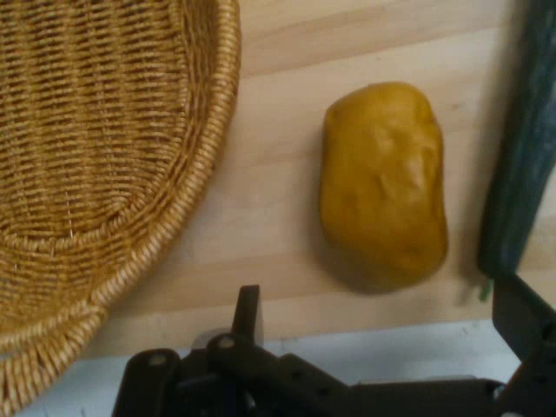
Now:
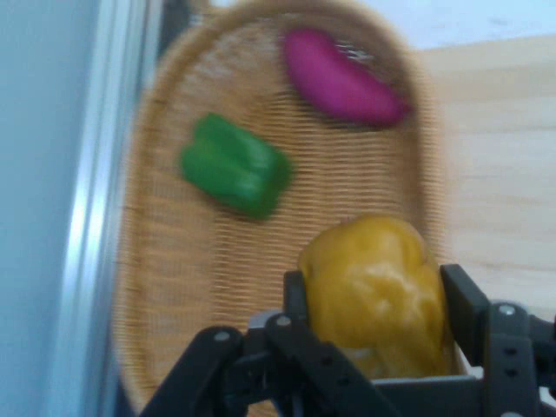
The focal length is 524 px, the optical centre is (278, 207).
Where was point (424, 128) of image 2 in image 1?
out of view
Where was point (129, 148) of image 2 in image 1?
out of view
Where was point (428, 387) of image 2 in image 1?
on the gripper
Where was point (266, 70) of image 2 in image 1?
out of view
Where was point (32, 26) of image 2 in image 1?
out of view
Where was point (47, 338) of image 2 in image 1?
out of view
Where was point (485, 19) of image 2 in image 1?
out of view
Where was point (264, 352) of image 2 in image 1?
moved
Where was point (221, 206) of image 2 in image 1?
out of view
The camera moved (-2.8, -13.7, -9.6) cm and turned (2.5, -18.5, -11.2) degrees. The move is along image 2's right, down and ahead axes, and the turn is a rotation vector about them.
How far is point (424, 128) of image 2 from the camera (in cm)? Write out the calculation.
In image 1: out of view, so can't triangulate
Estimated depth ~ 31.7 cm
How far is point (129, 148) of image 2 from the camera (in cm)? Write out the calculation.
In image 1: out of view, so can't triangulate
Estimated depth ~ 43.2 cm
